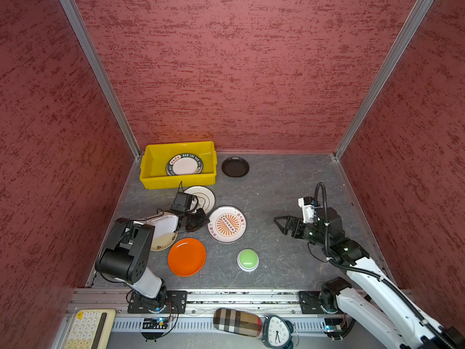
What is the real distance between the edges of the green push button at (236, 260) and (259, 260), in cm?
9.1
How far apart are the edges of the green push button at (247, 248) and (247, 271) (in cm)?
8.8
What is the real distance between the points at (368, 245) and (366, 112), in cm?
63.3
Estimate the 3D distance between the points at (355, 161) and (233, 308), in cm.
94.4
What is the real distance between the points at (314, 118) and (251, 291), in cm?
87.4
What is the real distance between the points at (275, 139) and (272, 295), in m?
0.785
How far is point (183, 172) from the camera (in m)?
1.116
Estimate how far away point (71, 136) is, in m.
0.756
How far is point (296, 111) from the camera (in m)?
1.062
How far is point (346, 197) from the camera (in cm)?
106.5
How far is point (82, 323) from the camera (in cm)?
69.1
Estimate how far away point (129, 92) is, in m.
0.990
